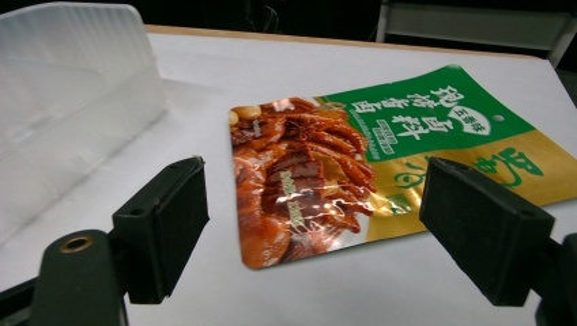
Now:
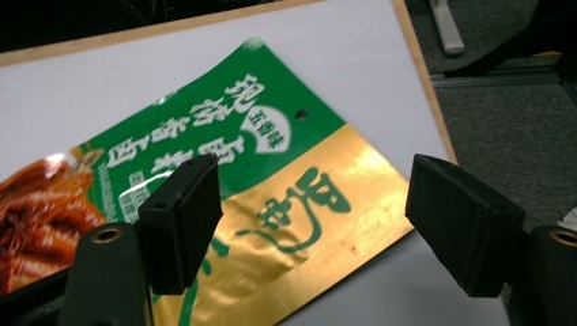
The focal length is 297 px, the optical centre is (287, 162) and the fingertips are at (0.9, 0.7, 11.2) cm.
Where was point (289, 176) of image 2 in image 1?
[492, 148]
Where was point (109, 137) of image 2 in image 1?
[344, 97]
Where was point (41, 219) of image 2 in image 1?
[317, 127]
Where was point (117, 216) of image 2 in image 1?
[373, 139]
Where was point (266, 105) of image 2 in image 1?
[466, 106]
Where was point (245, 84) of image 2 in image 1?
[447, 91]
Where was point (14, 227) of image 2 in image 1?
[297, 127]
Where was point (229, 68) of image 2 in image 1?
[432, 79]
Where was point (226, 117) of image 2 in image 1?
[435, 107]
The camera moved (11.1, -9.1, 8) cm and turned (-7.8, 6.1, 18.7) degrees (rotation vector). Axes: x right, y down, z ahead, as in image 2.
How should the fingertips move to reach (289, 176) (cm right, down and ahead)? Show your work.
Same point in image 1: (492, 148)
Lens distortion: small
Corrected for the turn = (492, 148) rotated by (7.8, -6.1, -18.7) degrees = (433, 51)
Shift in x = 433 - 289 = 144 px
Pixels from centre = 433 - 287 = 146 px
Depth = (focal length · move right - pixels from centre · move ahead) / shift = (297 · 11.1 - 146 · 8) / 144 = (3296.7 - 1168) / 144 = 2128.7 / 144 = 14.8 cm
Right of the camera = (x - centre x) · depth / focal length = (289 - 287) · 14.8 / 297 = 0.1 cm
Down from the camera = (y - centre y) · depth / focal length = (176 - 162) · 14.8 / 297 = 0.7 cm
Offset = (right, down, depth) - fingertips = (0.1, 0.7, 14.8) - (0.9, 0.7, 11.2) = (-0.8, 0.0, 3.6) cm
Between the fingers? no
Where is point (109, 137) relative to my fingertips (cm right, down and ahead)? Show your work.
Same point in image 1: (344, 97)
Lens distortion: small
Corrected for the turn = (344, 97) rotated by (7.8, -6.1, -18.7) degrees = (283, 44)
Shift in x = 283 - 109 = 174 px
Pixels from centre = 283 - 287 = -4 px
Depth = (focal length · move right - pixels from centre · move ahead) / shift = (297 · 11.1 - (-4) · 8) / 174 = (3296.7 - (-32)) / 174 = 3328.7 / 174 = 19.1 cm
Right of the camera ≈ -11.6 cm
Down from the camera ≈ -1.6 cm
Offset = (right, down, depth) - fingertips = (-11.6, -1.6, 19.1) - (0.9, 0.7, 11.2) = (-12.5, -2.3, 7.9) cm
Between the fingers? no
